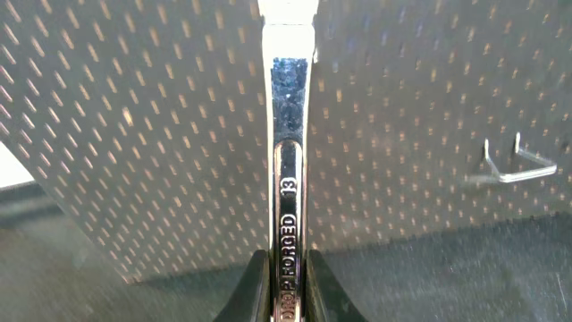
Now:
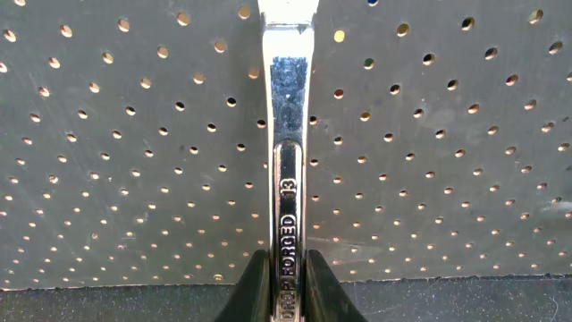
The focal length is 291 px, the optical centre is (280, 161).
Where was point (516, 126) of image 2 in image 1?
[427, 140]
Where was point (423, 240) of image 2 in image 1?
[395, 211]
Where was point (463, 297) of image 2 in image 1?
[429, 246]
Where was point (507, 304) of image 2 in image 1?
[457, 246]
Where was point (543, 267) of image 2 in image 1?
[478, 220]
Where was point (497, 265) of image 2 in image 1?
[448, 222]
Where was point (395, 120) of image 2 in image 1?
[361, 145]
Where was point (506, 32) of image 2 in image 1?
[405, 99]
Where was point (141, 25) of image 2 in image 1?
[229, 119]
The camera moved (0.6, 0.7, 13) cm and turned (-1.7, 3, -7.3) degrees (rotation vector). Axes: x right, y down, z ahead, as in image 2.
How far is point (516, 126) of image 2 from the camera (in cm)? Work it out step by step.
Match in image 1: (427, 140)
Lens distortion: small
Without the rotation = (427, 140) rotated by (1.7, -3, 7.3) degrees = (411, 149)
Shift in x = 411 - 516 = -105 px
Pixels from centre = 411 - 280 = 131 px
Depth = (focal length × move right - pixels from centre × move ahead) / shift = (291 × 0.6 - 131 × 13) / (-105) = (174.6 - 1703) / (-105) = -1528.4 / (-105) = 14.6 cm
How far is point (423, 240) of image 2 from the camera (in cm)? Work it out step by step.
Match in image 1: (395, 211)
Lens distortion: small
Without the rotation = (395, 211) rotated by (1.7, -3, 7.3) degrees = (371, 214)
Shift in x = 371 - 423 = -52 px
Pixels from centre = 371 - 280 = 91 px
Depth = (focal length × move right - pixels from centre × move ahead) / shift = (291 × 0.6 - 91 × 13) / (-52) = (174.6 - 1183) / (-52) = -1008.4 / (-52) = 19.4 cm
